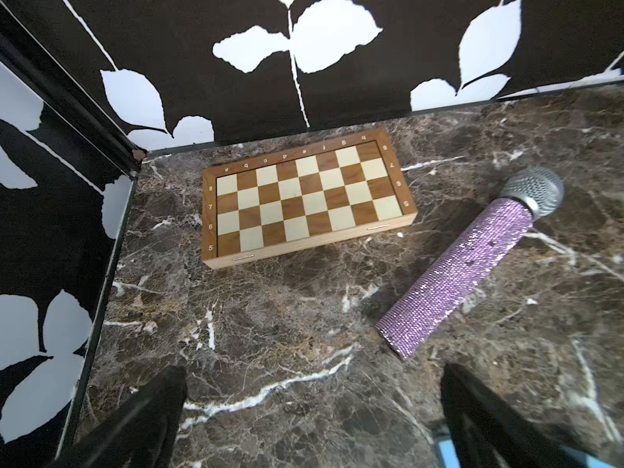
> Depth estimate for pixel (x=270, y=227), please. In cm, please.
29.0
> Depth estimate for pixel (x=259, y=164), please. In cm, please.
32.8
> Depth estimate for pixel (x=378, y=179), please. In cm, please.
30.0
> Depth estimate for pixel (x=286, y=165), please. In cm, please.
32.2
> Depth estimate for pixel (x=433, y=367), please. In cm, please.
24.7
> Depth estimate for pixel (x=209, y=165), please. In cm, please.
37.7
